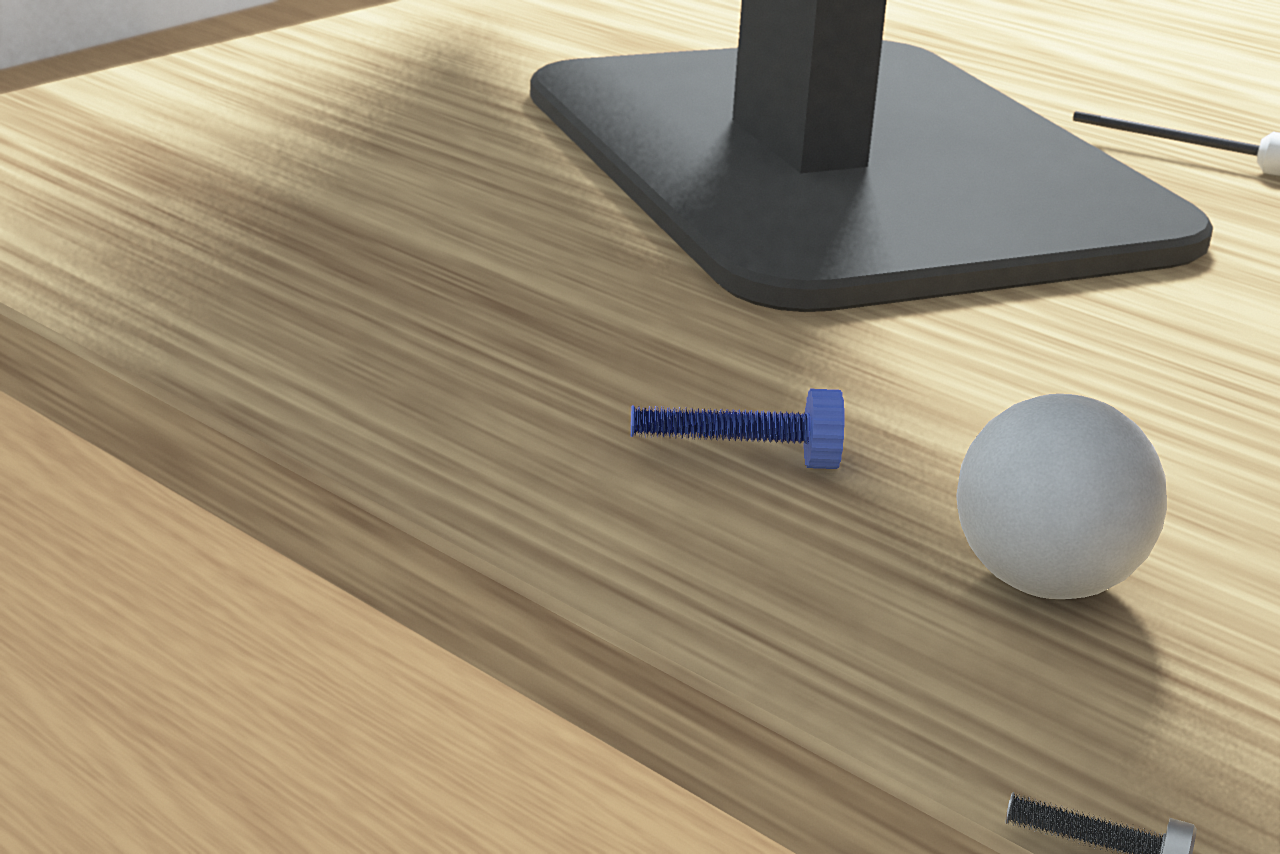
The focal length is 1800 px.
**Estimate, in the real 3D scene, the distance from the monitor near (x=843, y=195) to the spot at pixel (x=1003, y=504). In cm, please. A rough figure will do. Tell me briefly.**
Approximately 22 centimetres.

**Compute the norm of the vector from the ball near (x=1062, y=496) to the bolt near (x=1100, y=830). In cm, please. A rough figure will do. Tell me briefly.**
Best guess: 8 centimetres.

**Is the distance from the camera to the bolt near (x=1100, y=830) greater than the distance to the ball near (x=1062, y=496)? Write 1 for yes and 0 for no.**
0

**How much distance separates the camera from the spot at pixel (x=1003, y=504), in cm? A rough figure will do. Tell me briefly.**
Close to 37 centimetres.

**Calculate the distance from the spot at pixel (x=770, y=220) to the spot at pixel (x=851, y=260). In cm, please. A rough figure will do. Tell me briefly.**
approx 4 centimetres

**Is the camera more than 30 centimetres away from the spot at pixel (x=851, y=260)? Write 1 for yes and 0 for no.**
1

